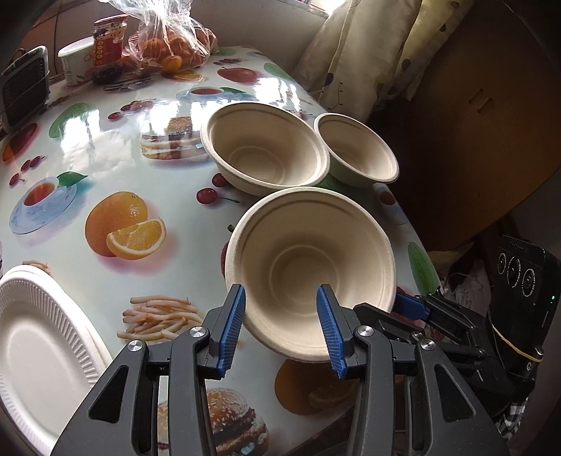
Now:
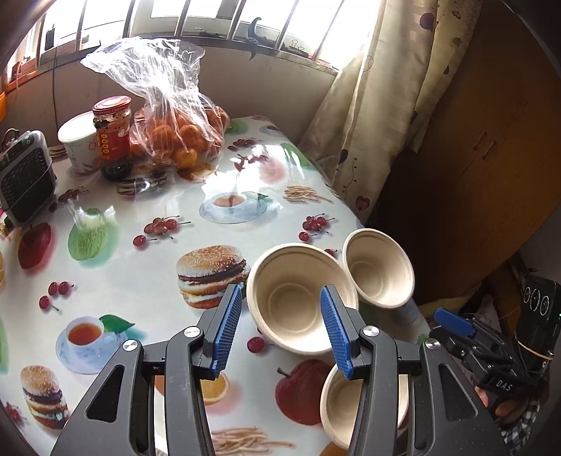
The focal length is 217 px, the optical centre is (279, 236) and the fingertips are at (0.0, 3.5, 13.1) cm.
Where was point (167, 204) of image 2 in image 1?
[146, 93]
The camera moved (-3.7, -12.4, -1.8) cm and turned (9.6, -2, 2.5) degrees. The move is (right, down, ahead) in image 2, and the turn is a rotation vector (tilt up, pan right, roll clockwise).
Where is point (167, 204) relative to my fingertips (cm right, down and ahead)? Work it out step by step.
Match in image 1: (146, 93)
Lens distortion: too large to triangulate
Estimated depth ~ 29.3 cm
Right of the camera ~ -17.0 cm
Down from the camera ~ -4.9 cm
From the fingertips = (right, down, depth) - fingertips = (-17.0, -4.9, 29.3) - (0.0, 3.5, 13.1) = (-17.0, -8.4, 16.2) cm
If I closed now, would that point be between the fingertips? no
